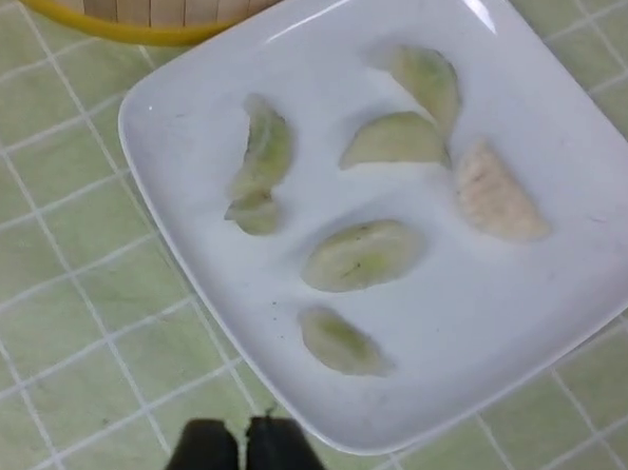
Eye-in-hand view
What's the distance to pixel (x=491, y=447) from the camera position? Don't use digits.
Forty-eight centimetres
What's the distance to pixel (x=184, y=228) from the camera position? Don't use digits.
Forty-eight centimetres
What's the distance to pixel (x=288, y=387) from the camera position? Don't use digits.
Forty-six centimetres
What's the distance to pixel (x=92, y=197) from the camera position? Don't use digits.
Forty-nine centimetres
